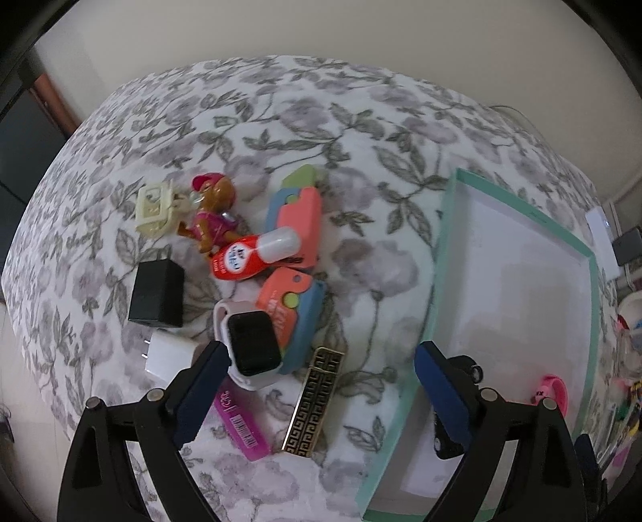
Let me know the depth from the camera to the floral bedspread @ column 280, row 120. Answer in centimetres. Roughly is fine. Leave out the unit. 24
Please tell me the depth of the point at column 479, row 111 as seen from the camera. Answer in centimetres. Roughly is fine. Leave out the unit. 26
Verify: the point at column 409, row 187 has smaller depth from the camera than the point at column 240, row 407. No.
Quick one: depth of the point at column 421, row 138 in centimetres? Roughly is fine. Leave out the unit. 23
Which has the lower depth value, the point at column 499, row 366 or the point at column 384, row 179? point at column 499, row 366
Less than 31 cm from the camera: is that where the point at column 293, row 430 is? Yes.
